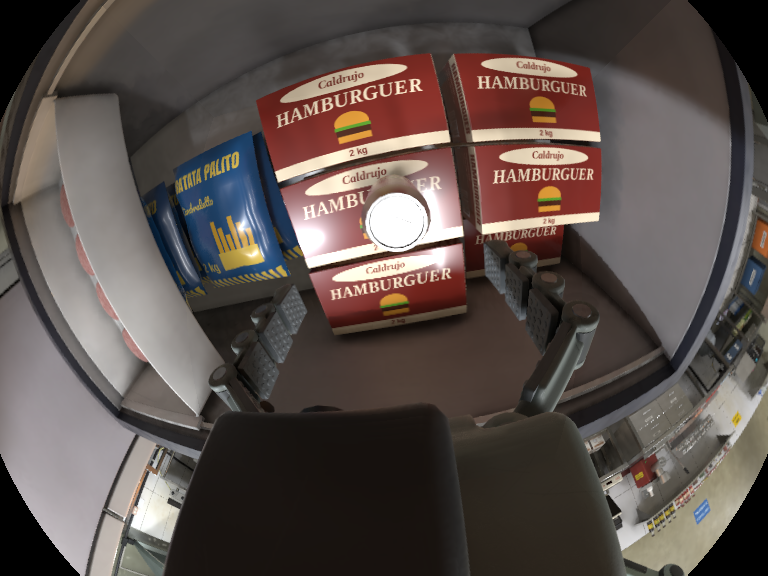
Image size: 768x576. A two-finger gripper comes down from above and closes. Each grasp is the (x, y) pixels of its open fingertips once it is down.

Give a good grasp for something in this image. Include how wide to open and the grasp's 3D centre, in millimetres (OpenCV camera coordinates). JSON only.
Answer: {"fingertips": [[352, 218], [438, 206]], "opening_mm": 87, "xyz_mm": [11, -76, 242]}

